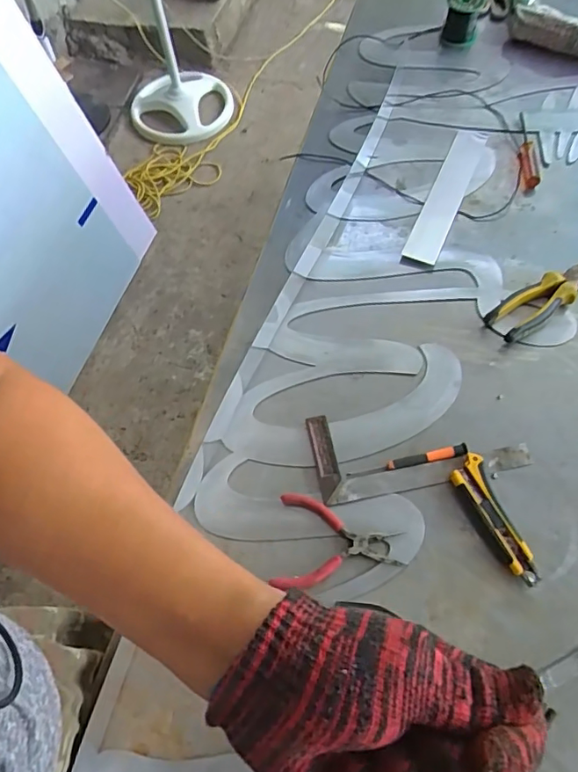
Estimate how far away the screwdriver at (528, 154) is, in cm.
90.2
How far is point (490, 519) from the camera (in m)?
0.584
